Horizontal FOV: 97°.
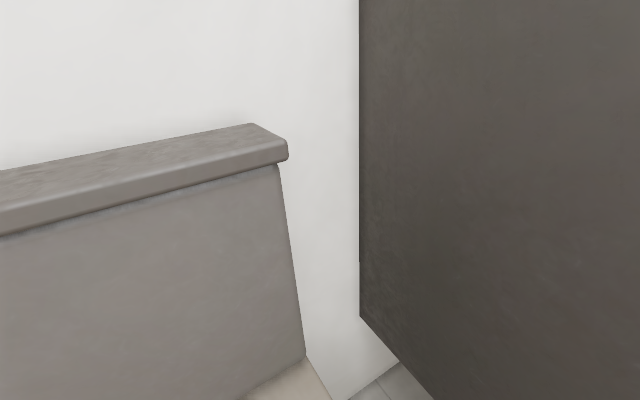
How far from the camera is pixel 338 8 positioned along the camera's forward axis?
2.013ft

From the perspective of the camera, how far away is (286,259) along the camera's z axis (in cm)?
58.6

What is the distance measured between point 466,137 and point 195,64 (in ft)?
1.665

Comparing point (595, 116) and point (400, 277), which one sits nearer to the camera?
point (595, 116)

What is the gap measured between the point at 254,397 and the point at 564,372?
639 millimetres

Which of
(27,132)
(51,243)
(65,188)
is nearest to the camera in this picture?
(65,188)

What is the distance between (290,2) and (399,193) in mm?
475

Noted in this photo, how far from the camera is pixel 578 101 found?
1.187ft

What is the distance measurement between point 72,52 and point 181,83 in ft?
0.495

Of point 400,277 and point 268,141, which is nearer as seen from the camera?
point 268,141

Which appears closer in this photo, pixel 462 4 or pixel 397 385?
pixel 462 4

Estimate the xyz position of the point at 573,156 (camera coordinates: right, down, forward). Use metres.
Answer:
(0.342, -0.059, 0.383)

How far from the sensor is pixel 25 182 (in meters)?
0.367

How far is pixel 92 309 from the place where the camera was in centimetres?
42.4

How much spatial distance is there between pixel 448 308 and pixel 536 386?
7.80 inches

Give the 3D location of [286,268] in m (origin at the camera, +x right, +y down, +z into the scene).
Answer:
(-0.070, 0.144, 0.595)

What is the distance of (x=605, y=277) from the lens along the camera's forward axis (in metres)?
0.393

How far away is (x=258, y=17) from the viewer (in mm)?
541

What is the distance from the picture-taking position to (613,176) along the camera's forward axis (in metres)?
0.355

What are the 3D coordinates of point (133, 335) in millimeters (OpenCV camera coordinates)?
(-312, 227, 475)

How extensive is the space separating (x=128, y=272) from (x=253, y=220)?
0.663 ft

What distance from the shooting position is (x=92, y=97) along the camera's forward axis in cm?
46.2

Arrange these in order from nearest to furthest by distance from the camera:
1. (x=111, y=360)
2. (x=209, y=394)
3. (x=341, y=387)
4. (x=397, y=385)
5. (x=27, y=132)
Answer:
(x=27, y=132) → (x=111, y=360) → (x=209, y=394) → (x=341, y=387) → (x=397, y=385)
